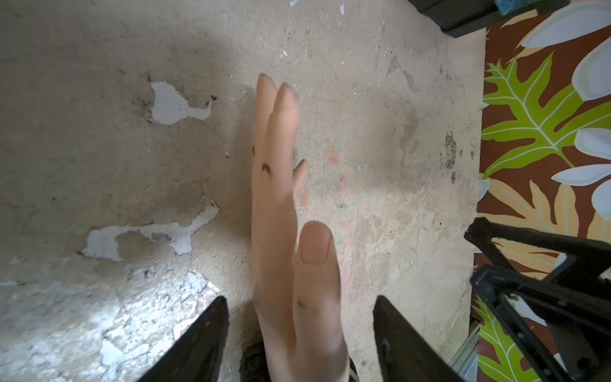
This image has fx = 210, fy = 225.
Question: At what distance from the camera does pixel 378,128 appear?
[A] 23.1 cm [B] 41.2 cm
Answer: A

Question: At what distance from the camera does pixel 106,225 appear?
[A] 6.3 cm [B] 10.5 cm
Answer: B

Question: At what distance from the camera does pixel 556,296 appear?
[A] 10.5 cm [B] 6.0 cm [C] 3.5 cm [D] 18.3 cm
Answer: A

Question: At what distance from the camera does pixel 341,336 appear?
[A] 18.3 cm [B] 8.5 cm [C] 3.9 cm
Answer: B

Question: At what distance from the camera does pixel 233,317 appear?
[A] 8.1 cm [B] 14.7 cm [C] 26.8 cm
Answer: B

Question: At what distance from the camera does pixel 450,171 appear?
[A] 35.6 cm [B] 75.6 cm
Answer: A

